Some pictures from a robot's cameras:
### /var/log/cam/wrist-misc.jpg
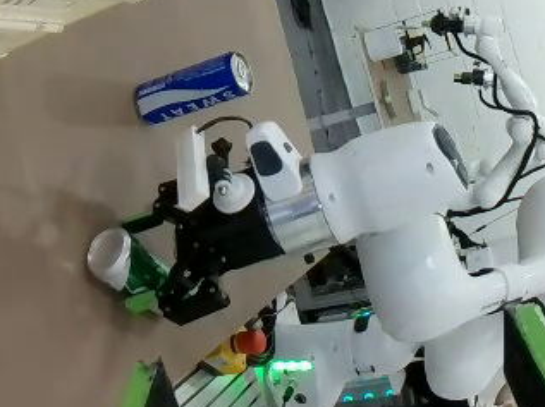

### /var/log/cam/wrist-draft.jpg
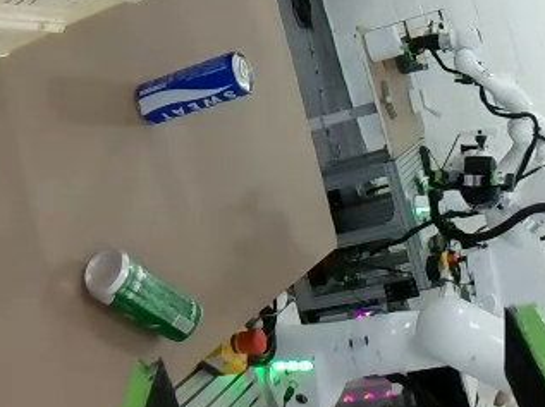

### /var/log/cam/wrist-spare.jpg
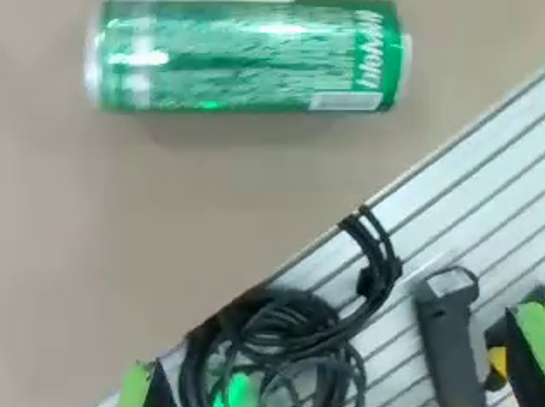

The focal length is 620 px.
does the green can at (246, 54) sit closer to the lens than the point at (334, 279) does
Yes.
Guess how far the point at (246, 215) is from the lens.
31.3 centimeters.
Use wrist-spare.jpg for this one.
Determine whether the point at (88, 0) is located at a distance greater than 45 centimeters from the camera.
No.
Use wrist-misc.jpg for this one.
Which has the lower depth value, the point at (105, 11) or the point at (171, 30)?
The point at (105, 11).
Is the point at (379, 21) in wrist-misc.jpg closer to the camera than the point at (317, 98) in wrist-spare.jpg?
No.
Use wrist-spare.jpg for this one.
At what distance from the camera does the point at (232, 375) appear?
46.8 centimeters.
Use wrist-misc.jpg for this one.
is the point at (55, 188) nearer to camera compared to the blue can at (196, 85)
Yes.
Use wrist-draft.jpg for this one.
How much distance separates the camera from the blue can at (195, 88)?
69.3 centimeters.
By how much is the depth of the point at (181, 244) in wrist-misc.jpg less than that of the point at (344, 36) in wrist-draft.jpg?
383.6 centimeters.
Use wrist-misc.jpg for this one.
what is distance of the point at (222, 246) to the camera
54.9 centimeters.
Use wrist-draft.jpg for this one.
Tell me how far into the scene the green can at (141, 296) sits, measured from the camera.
59.0 centimeters.
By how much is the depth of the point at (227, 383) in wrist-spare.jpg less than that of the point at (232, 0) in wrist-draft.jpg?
62.3 centimeters.
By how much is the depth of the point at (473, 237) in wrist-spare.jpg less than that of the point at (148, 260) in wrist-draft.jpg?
18.9 centimeters.
